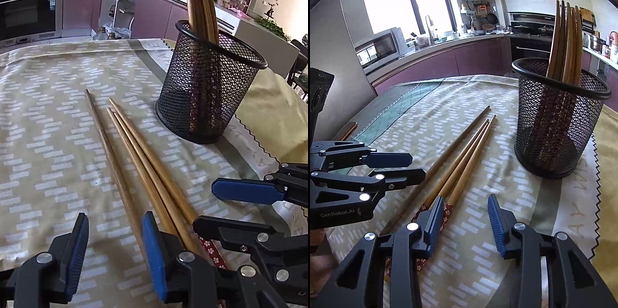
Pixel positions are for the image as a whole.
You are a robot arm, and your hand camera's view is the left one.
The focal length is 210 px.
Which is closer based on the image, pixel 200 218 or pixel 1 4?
pixel 200 218

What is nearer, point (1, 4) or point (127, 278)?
point (127, 278)

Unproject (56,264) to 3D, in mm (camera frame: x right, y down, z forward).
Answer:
(-38, 45, 69)

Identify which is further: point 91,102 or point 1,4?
point 1,4

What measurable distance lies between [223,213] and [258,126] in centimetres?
16.1

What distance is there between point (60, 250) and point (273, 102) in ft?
1.326

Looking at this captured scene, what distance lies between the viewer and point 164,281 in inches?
2.59

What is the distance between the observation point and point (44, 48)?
24.5cm

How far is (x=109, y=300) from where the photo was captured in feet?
0.325

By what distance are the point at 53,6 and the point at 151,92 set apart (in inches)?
88.93

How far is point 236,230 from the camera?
0.381ft

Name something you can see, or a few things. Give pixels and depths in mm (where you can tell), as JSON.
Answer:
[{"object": "black mesh holder", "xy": [208, 81]}, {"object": "oven", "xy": [19, 10], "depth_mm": 1424}]

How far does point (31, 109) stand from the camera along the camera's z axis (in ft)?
0.578

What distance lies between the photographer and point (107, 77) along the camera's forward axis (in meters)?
0.235

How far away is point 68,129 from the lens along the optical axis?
17.2cm

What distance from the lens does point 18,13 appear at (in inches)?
56.77

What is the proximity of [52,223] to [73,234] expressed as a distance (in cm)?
3.8

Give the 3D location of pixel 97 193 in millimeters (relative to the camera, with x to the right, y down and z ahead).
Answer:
(-40, 28, 143)
